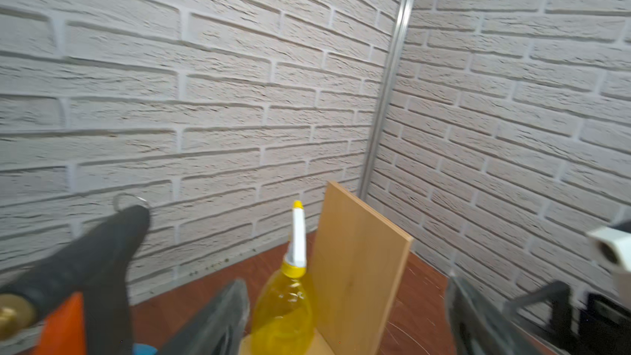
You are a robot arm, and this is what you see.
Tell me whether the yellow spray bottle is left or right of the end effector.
Left
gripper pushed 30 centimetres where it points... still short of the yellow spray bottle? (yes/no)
No
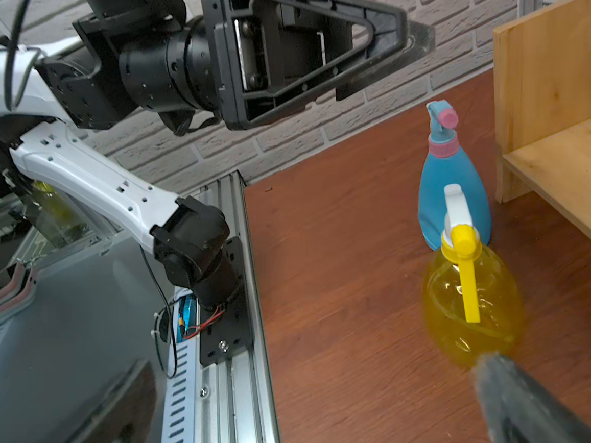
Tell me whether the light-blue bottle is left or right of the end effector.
Right
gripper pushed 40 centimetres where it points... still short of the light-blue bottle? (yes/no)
No
